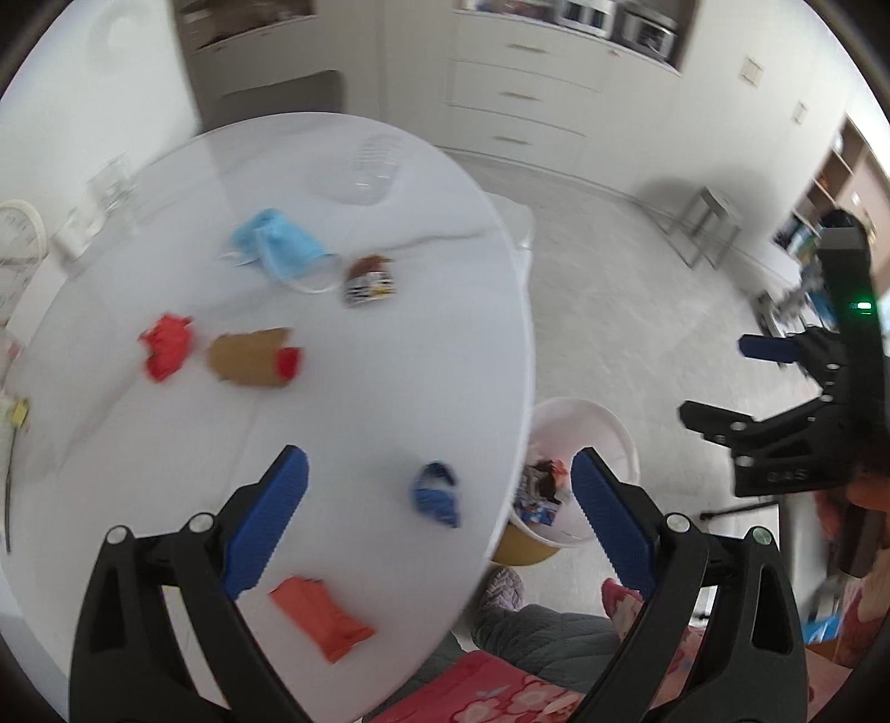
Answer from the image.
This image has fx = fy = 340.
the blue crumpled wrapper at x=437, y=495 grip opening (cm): 3.4
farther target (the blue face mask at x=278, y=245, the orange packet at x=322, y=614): blue face mask
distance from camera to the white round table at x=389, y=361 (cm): 32.2
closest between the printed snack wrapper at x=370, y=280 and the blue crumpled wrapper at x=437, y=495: blue crumpled wrapper
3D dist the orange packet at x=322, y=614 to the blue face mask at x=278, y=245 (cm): 37.2
